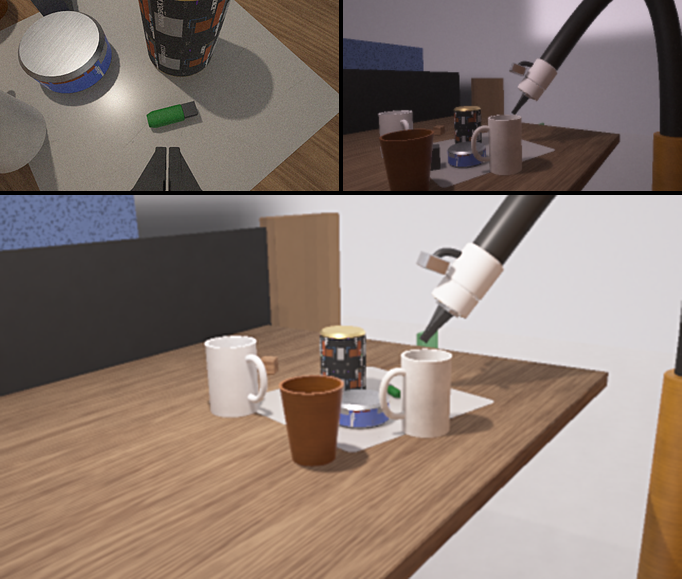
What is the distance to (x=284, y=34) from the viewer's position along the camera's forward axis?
24.3 cm

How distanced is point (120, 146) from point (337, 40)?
0.273 metres

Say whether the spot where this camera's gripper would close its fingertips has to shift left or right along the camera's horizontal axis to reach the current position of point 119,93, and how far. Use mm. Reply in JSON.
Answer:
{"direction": "left", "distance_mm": 53}

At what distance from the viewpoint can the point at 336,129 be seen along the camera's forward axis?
0.200 m

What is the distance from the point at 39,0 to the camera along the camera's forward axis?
0.217 m

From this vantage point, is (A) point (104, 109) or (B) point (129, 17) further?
(B) point (129, 17)

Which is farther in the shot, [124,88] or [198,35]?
[124,88]

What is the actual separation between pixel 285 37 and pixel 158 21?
0.569ft

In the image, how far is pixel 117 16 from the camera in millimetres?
255

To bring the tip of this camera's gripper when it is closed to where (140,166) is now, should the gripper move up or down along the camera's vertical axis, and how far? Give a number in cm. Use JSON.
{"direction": "down", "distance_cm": 3.3}

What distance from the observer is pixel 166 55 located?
184 millimetres

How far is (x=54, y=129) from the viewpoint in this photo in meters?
0.202

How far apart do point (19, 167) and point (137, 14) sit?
0.678 ft

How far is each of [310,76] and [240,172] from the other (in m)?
0.131

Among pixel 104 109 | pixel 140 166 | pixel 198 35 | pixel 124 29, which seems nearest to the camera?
pixel 198 35

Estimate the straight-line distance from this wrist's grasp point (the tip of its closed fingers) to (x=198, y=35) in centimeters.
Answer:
9.7

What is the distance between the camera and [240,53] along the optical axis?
233 millimetres

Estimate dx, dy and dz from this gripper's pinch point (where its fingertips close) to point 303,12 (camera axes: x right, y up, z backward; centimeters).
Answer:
(17.0, 13.7, -15.1)

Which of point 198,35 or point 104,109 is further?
point 104,109

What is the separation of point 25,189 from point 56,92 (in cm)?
9.4

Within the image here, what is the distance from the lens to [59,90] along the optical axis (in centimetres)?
20.6

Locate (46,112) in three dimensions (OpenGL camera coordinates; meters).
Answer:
(-0.127, -0.018, -0.208)

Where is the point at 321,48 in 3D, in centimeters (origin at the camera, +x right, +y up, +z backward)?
(17.6, 5.5, -23.5)

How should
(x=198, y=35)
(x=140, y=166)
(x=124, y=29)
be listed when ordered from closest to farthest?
(x=198, y=35), (x=140, y=166), (x=124, y=29)

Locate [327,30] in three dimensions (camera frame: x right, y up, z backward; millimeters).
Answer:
(191, 79, -245)

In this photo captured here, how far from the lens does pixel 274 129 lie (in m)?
0.200

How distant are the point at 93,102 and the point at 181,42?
114mm
